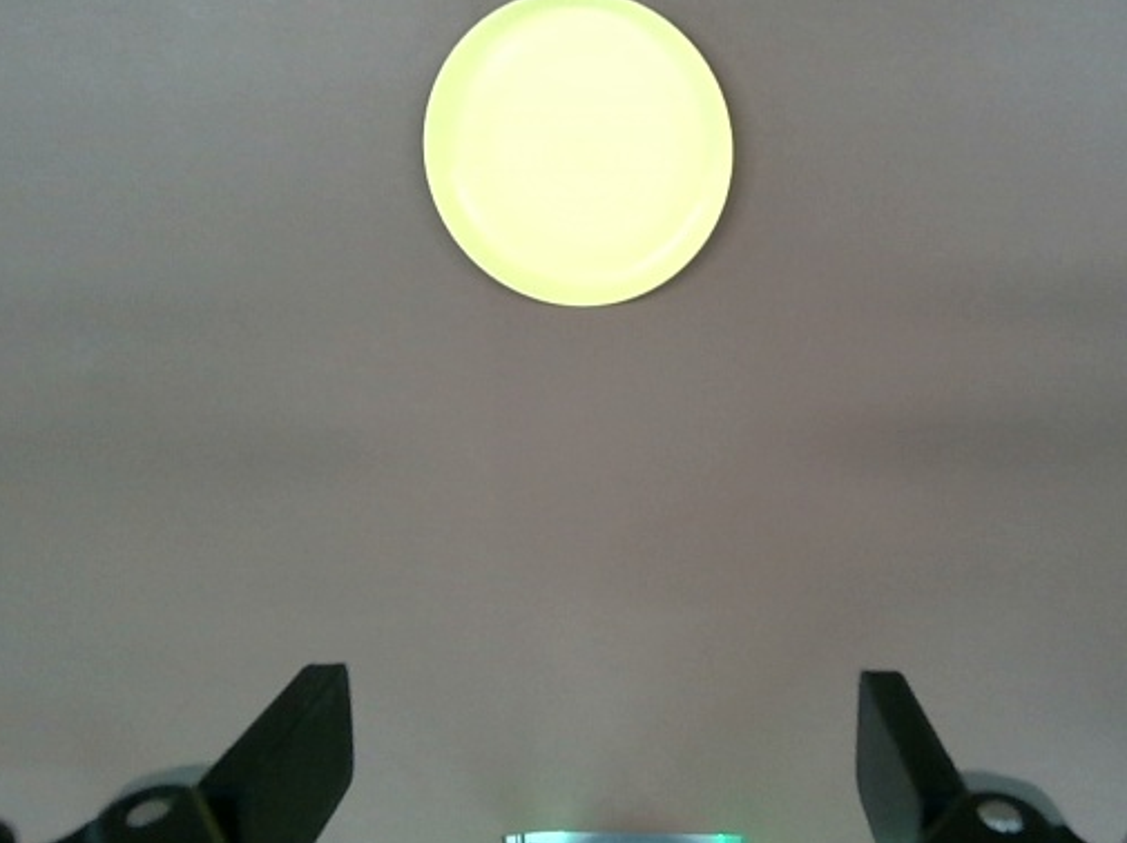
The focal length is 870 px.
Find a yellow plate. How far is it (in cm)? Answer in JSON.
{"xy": [579, 150], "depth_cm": 52.9}
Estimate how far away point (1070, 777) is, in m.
0.667
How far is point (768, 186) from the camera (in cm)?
53.7
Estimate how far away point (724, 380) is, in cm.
57.5
